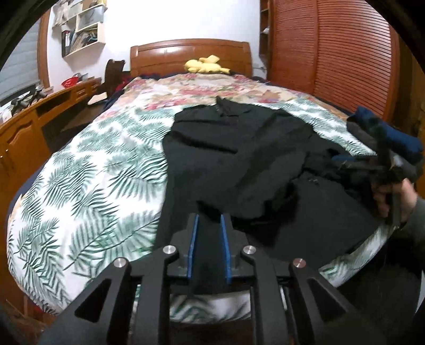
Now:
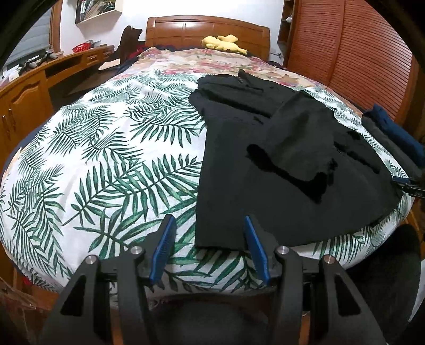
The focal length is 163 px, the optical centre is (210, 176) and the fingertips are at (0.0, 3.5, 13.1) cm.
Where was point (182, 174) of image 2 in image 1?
[145, 232]
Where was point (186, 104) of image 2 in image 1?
[156, 152]
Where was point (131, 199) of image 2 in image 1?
[108, 253]
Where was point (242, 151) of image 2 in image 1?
[195, 205]
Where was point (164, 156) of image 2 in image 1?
[132, 214]
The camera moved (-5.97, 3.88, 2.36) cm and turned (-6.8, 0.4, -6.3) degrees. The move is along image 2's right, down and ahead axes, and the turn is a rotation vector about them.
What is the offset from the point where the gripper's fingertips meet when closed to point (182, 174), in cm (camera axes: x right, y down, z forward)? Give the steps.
Same point in image 1: (145, 232)
Lens distortion: too large to triangulate
Depth by eye ~ 16.3 cm
Right of the camera = (x - centre x) * depth / focal length = (182 - 210) * 16.3 / 163 = -2.8 cm
Down from the camera = (y - centre y) * depth / focal length = (174 - 176) * 16.3 / 163 = -0.2 cm
Offset = (right, down, depth) - fingertips = (-2.8, -0.2, 16.3) - (0.0, 3.5, 13.1) = (-2.8, -3.7, 3.2) cm
If I closed now, would that point be between the fingertips? no
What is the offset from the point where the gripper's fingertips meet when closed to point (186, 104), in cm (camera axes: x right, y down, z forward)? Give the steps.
Same point in image 1: (156, 152)
Lens distortion: small
Corrected for the turn = (156, 152) rotated by (6.8, -0.4, 6.3) degrees = (157, 126)
Disparity in x = 157 - 186 = -29 px
Pixels from centre = 157 - 210 = -53 px
Depth = (focal length * move right - pixels from centre * move ahead) / disparity = (163 * (-5.97) - (-53) * 2.36) / (-29) = (-973.11 - (-125.08)) / (-29) = -848.03 / (-29) = 29.2 cm
Right of the camera ~ -4.6 cm
Down from the camera ~ -14.0 cm
Offset = (right, down, depth) - fingertips = (-4.6, -14.0, 29.2) - (0.0, 3.5, 13.1) = (-4.6, -17.5, 16.1) cm
If I closed now, would that point be between the fingertips? no
